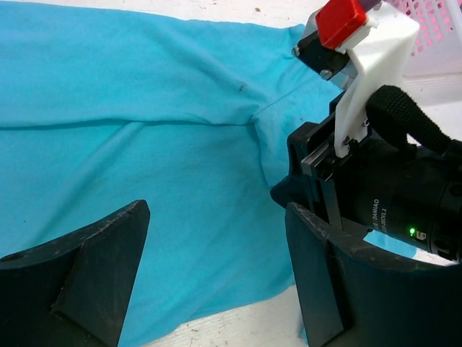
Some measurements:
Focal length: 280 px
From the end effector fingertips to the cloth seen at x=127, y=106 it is 158 millimeters.
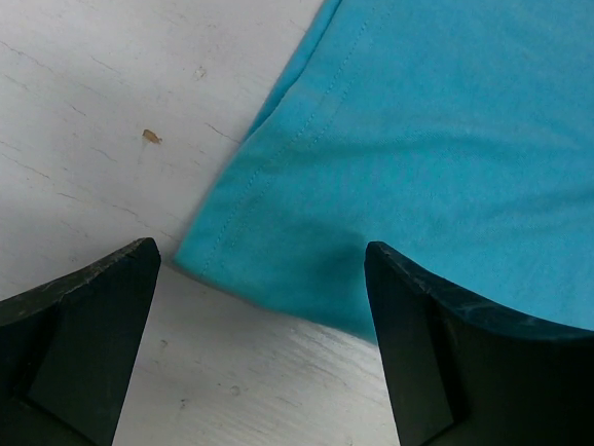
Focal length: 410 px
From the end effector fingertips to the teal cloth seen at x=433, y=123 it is 82 millimeters.
